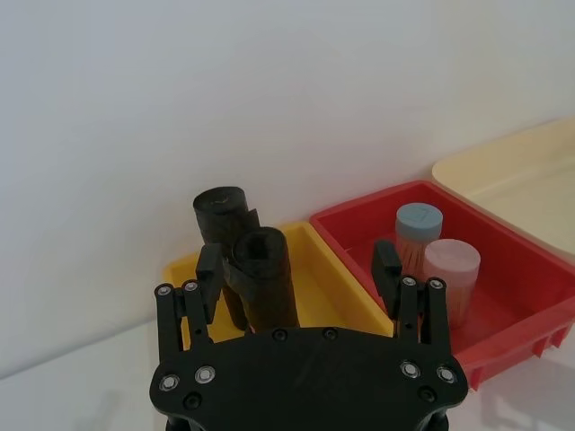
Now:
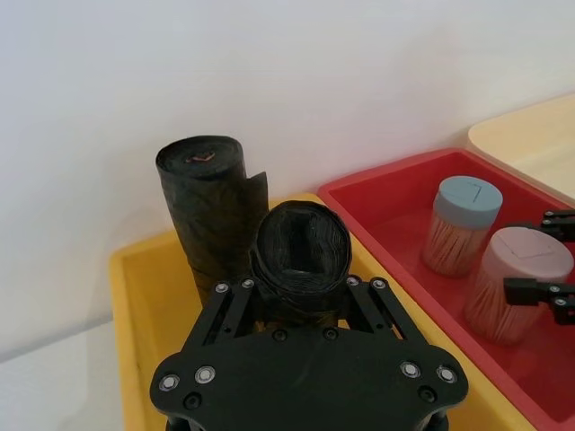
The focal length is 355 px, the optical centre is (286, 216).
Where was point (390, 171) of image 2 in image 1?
[367, 201]
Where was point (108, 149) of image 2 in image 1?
[163, 197]
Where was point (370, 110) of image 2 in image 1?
[346, 158]
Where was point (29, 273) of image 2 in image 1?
[112, 280]
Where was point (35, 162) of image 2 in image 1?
[120, 207]
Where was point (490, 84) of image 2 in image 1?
[447, 129]
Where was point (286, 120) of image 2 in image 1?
[281, 170]
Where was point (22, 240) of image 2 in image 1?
[109, 257]
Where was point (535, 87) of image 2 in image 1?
[491, 127]
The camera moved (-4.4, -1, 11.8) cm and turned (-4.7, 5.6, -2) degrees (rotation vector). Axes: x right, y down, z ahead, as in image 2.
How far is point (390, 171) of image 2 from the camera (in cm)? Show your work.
Same point in image 1: (367, 201)
Lens distortion: small
Without the rotation = (367, 201) rotated by (4.7, -5.6, 2) degrees = (333, 174)
Disparity in x = 333 − 390 = -57 px
Pixels from centre = 333 − 286 = 47 px
Depth = (focal length × move right − pixels from centre × move ahead) / disparity = (355 × (-4.4) − 47 × 11.8) / (-57) = (-1562 − 554.6) / (-57) = -2116.6 / (-57) = 37.1 cm
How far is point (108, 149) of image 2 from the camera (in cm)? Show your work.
Same point in image 1: (163, 197)
Lens distortion: small
Without the rotation = (163, 197) rotated by (4.7, -5.6, 2) degrees = (123, 161)
Disparity in x = 123 − 108 = 15 px
Pixels from centre = 123 − 286 = -163 px
Depth = (focal length × move right − pixels from centre × move ahead) / disparity = (355 × (-4.4) − (-163) × 11.8) / 15 = (-1562 − (-1923.4)) / 15 = 361.4 / 15 = 24.1 cm
